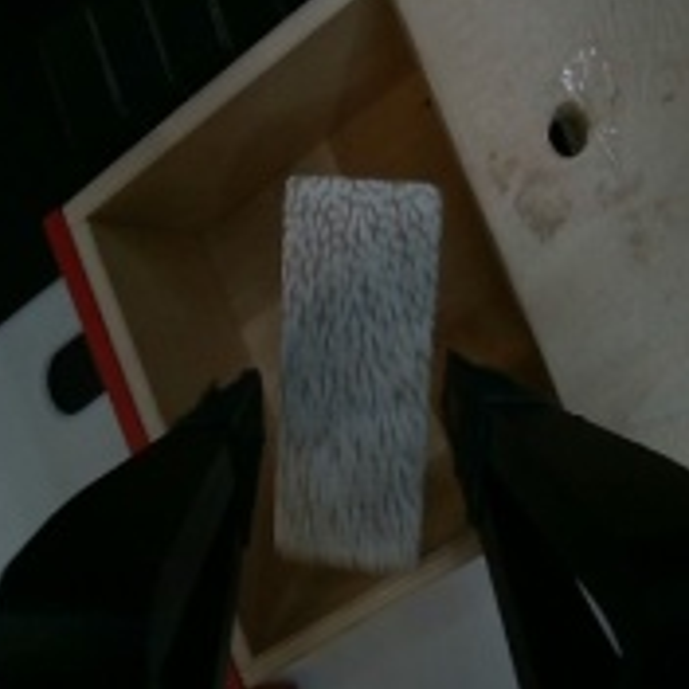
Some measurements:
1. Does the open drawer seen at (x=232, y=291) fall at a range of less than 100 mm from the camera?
Nope
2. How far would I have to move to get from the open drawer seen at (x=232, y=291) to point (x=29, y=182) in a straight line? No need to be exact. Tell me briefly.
Roughly 107 mm in a straight line.
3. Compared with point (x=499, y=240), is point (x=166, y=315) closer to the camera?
Nope
